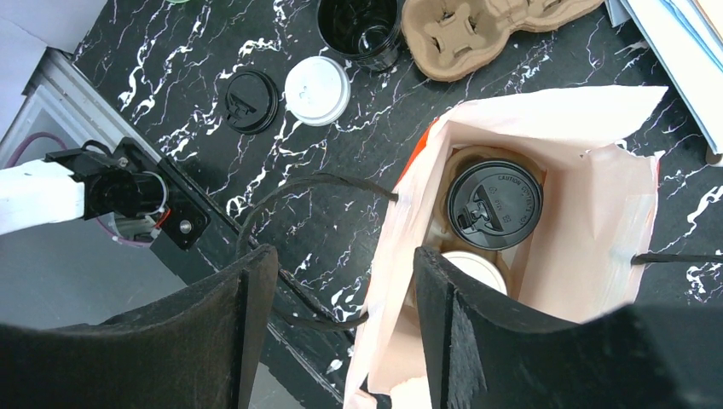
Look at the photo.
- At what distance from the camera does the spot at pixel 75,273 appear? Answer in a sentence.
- The spot at pixel 75,273 lies at roughly 62.8 cm from the camera.
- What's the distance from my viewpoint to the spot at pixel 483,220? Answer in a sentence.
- Relative to the camera, the spot at pixel 483,220 sits at a depth of 35.3 cm.
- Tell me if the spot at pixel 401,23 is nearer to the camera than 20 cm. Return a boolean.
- false
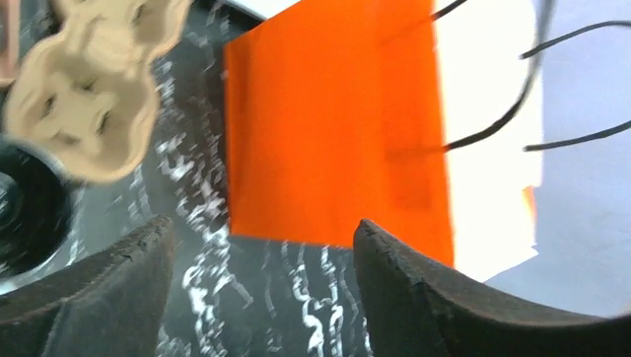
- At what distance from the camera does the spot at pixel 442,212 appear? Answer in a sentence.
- The spot at pixel 442,212 lies at roughly 26.8 cm from the camera.
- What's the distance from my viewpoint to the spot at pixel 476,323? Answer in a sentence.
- Relative to the camera, the spot at pixel 476,323 sits at a depth of 6.7 cm.
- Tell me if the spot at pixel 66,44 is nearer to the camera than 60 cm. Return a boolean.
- true
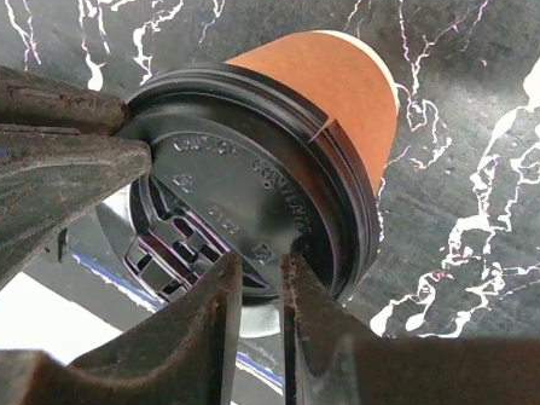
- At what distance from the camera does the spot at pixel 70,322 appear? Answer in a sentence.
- The spot at pixel 70,322 lies at roughly 44.4 cm from the camera.
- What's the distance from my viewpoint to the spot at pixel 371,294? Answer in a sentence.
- Relative to the camera, the spot at pixel 371,294 sits at a depth of 27.8 cm.
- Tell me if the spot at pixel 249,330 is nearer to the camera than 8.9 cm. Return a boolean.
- false
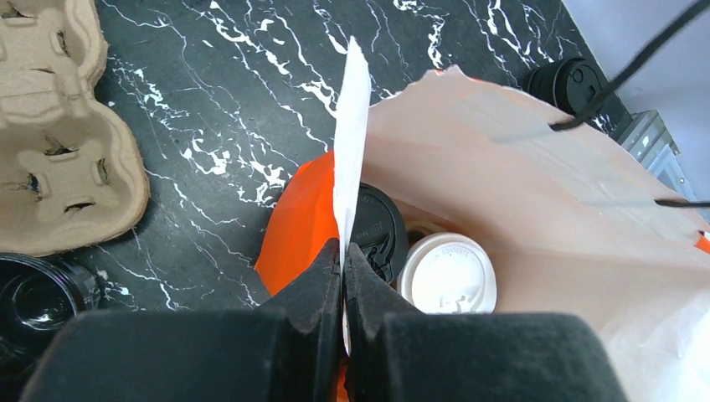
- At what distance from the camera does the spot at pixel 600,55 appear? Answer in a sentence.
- The spot at pixel 600,55 lies at roughly 56.2 cm from the camera.
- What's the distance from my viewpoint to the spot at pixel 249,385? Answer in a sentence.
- Relative to the camera, the spot at pixel 249,385 sits at a depth of 2.9 cm.
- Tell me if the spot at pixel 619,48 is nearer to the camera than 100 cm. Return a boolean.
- true
